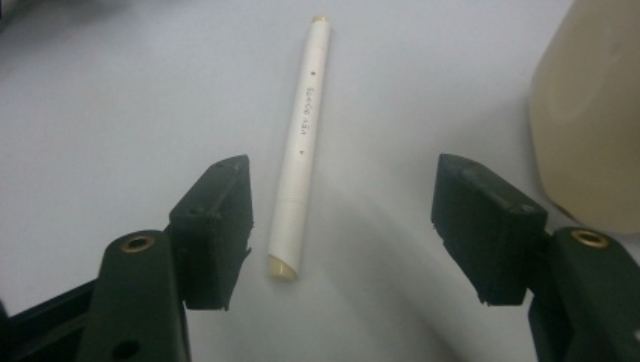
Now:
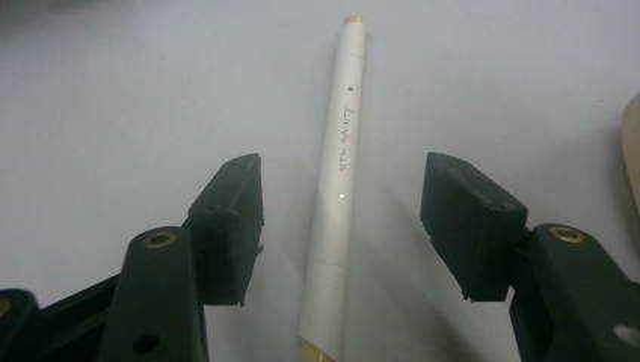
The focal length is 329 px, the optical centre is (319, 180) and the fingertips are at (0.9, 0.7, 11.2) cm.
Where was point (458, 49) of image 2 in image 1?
[407, 39]
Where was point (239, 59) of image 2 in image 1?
[226, 57]
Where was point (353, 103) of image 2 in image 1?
[315, 86]
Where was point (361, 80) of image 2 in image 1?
[324, 69]
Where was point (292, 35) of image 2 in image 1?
[270, 35]
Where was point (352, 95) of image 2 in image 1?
[314, 82]
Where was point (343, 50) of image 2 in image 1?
[309, 44]
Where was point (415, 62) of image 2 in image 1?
[371, 52]
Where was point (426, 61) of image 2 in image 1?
[380, 50]
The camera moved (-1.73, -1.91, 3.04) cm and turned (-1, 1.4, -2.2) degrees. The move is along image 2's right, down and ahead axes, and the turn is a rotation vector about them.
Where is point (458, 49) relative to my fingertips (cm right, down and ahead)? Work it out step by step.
Match in image 1: (407, 39)
Lens distortion: small
Without the rotation = (407, 39) rotated by (1, -1.4, 2.2) degrees = (405, 36)
Shift in x = 405 - 458 = -53 px
Pixels from centre = 405 - 319 = 86 px
Depth = (focal length × move right - pixels from centre × move ahead) / shift = (329 × (-1.73) - 86 × 3.04) / (-53) = (-569.17 - 261.44) / (-53) = -830.61 / (-53) = 15.7 cm
Right of the camera = (x - centre x) × depth / focal length = (458 - 319) × 15.7 / 329 = 6.6 cm
Down from the camera = (y - centre y) × depth / focal length = (49 - 180) × 15.7 / 329 = -6.3 cm
Offset = (right, down, depth) - fingertips = (6.6, -6.3, 15.7) - (0.9, 0.7, 11.2) = (5.7, -7.0, 4.5) cm
Between the fingers? no
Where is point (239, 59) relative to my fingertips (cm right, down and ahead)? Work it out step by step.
Match in image 1: (226, 57)
Lens distortion: small
Without the rotation = (226, 57) rotated by (1, -1.4, 2.2) degrees = (222, 46)
Shift in x = 222 - 239 = -17 px
Pixels from centre = 222 - 319 = -97 px
Depth = (focal length × move right - pixels from centre × move ahead) / shift = (329 × (-1.73) - (-97) × 3.04) / (-17) = (-569.17 - (-294.88)) / (-17) = -274.29 / (-17) = 16.1 cm
Right of the camera = (x - centre x) × depth / focal length = (239 - 319) × 16.1 / 329 = -3.9 cm
Down from the camera = (y - centre y) × depth / focal length = (59 - 180) × 16.1 / 329 = -5.9 cm
Offset = (right, down, depth) - fingertips = (-3.9, -5.9, 16.1) - (0.9, 0.7, 11.2) = (-4.8, -6.6, 4.9) cm
Between the fingers? no
